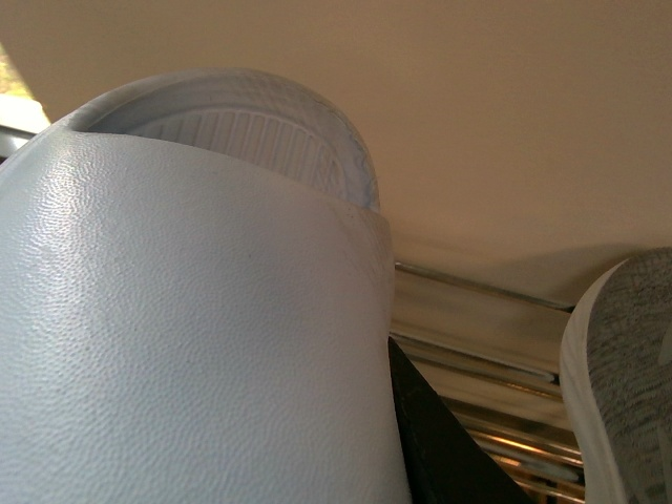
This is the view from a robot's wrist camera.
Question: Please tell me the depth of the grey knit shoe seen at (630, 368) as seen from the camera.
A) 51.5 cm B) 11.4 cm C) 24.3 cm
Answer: C) 24.3 cm

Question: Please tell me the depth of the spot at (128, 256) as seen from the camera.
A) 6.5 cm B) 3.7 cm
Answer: A) 6.5 cm

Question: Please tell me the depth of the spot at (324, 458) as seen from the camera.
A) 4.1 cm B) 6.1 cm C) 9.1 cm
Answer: B) 6.1 cm

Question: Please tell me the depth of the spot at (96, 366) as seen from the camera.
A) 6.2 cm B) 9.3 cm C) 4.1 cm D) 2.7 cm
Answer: A) 6.2 cm

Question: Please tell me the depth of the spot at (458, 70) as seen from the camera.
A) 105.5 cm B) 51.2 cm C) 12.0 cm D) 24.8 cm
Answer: D) 24.8 cm

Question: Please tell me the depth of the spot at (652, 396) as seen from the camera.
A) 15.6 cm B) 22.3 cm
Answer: B) 22.3 cm

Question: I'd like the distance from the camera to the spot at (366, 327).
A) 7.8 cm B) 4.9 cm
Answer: A) 7.8 cm

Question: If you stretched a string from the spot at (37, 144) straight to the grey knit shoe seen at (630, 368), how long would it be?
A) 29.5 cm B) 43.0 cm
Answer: A) 29.5 cm

